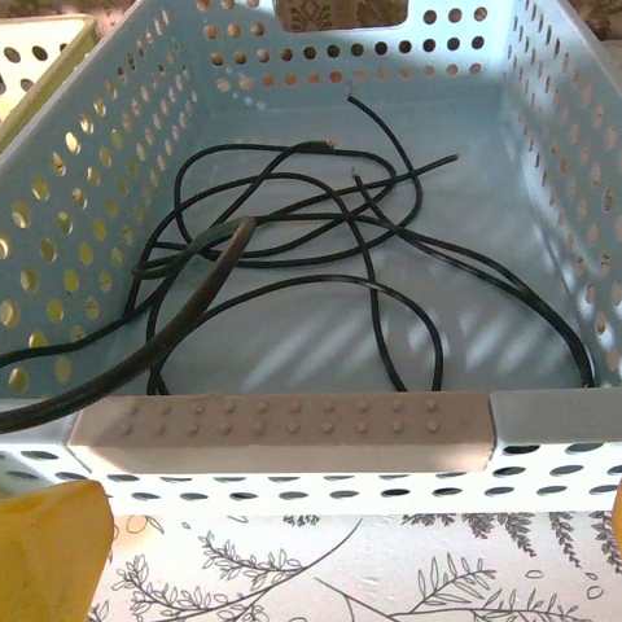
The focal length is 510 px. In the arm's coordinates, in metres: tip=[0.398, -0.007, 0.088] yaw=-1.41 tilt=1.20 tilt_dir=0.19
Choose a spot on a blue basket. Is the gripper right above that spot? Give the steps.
Blue basket: at (586, 415)
Where the gripper would land: (378, 604)
Gap right in the image ≈ 0.041 m
Gap up in the image ≈ 0.010 m
Image right, in the arm's axes = (cos(yaw), sin(yaw)) = (cos(-1.41), sin(-1.41)) = (0.160, -0.987)
Image up, in the arm's axes = (-sin(yaw), cos(yaw)) = (0.987, 0.160)
Move = gap right × image right + gap up × image up = 0.041 × (0.160, -0.987) + 0.010 × (0.987, 0.160) = (0.016, -0.039) m
Target = tip + move = (0.398, -0.007) + (0.016, -0.039) = (0.414, -0.046) m
Distance to move = √(0.016² + (-0.039)²) = 0.042 m
Lined up (within 0.02 m)? 0.042 ≥ 0.02, so no
